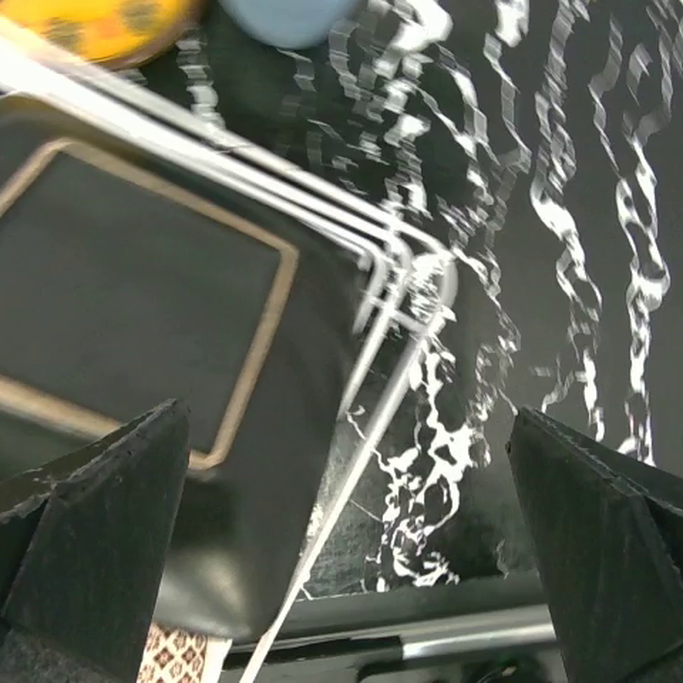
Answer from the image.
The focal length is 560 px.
Do I correct left or right to get aligned with the light blue cup?
1. right
2. left

2

Robot, how far forward along the tool axis is the light blue cup from your fingertips?
1. 46mm
2. 98mm
3. 22mm
4. 206mm

4

